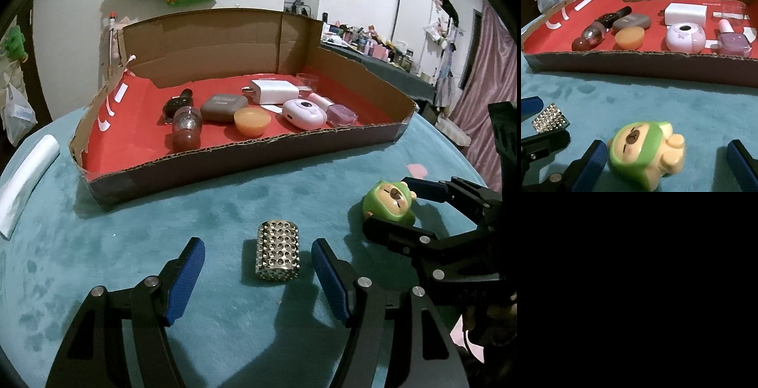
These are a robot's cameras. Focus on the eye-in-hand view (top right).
### How far is the bear toy at (x=647, y=155) from me, looking through this camera in cm? Answer in a sentence.
The bear toy at (x=647, y=155) sits about 9.3 cm away.

### The bear toy at (x=647, y=155) from the point at (x=757, y=105), distance in cm? Tell me briefly.
About 10.8 cm, straight-line.

### I'd like the distance from the camera to the point at (x=665, y=69). (in cm) Answer in a sentence.
The point at (x=665, y=69) sits about 15.7 cm away.

### Tell me the distance from the viewpoint to the point at (x=757, y=105). (in cm) Tell me briefly.
Looks like 13.0 cm.

### Which is further off, the point at (x=634, y=53) or the point at (x=626, y=165)? Answer in a sentence.
The point at (x=634, y=53) is more distant.

### Distance of the point at (x=697, y=96) from the lens in cm? Answer in a sentence.
I'd say 15.2 cm.

### So how far away from us is the point at (x=600, y=86) in this picture in cm? Tell me briefly.
18.8 cm, roughly.

